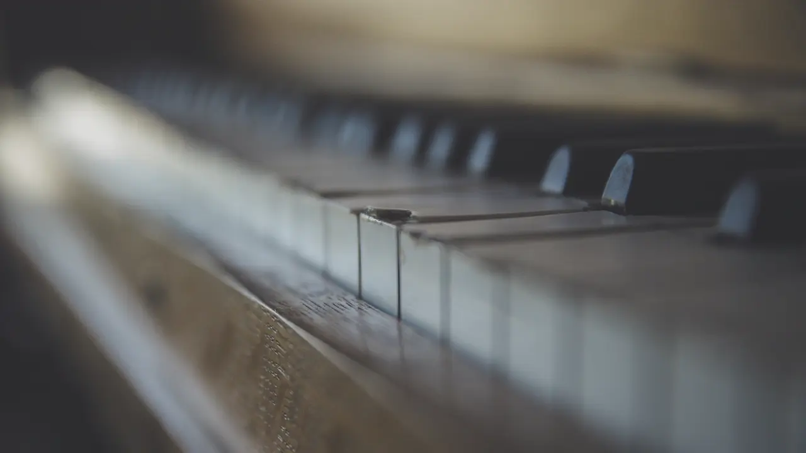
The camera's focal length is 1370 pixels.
Operator: The black key at (559, 131) closer than 880 mm to the lens? Reply YES or NO.
Robot: YES
Operator: Depth reading at the spot at (759, 63), in millimeters?
Robot: 364
Operator: Please identify which of the spot at (771, 68) and the spot at (784, 153) is nearest the camera.
Robot: spot at (784, 153)
Operator: Could you estimate how far the spot at (672, 20) is from the camera, in millimeters?
Robot: 391
